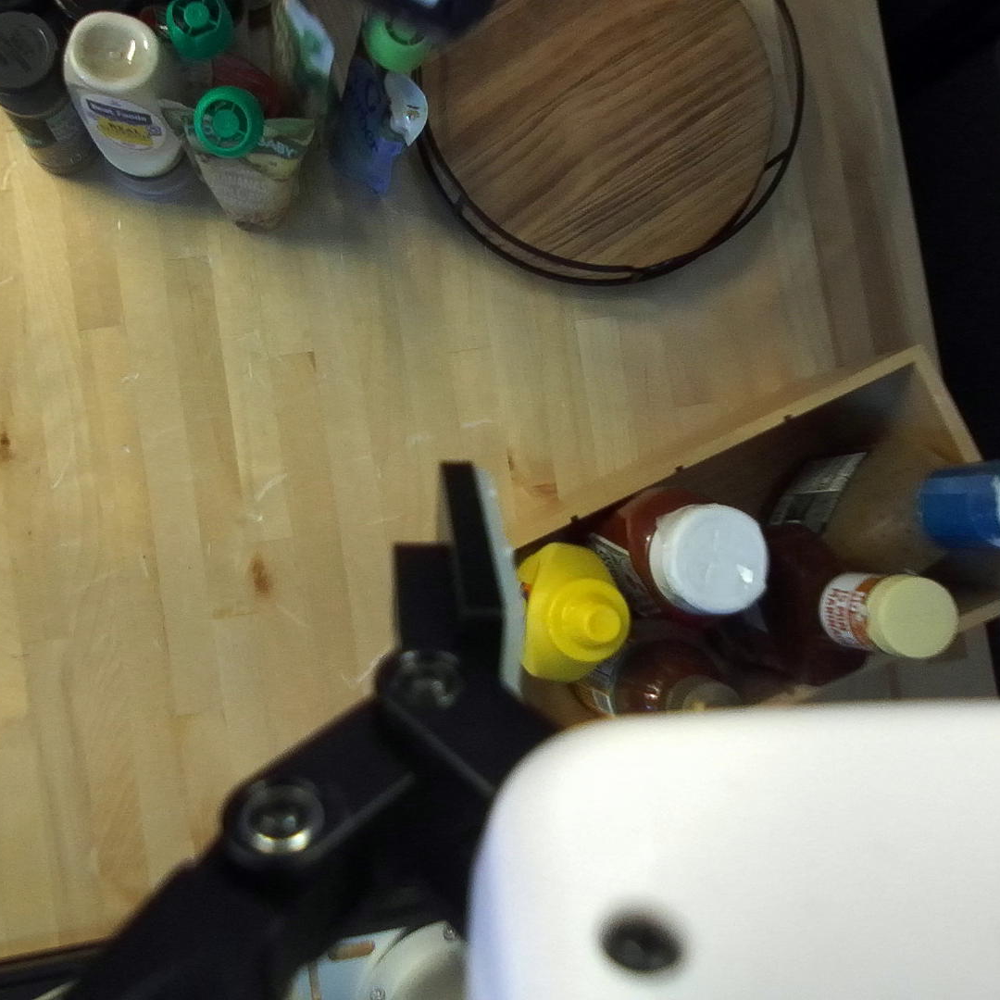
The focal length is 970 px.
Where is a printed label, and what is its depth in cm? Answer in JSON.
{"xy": [846, 592], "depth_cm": 44.5}
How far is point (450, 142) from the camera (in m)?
0.595
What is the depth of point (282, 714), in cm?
59.1
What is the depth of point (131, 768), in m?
0.582
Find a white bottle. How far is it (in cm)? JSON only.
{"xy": [124, 70], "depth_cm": 47.5}
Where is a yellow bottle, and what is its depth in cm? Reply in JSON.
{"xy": [575, 630], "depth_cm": 44.5}
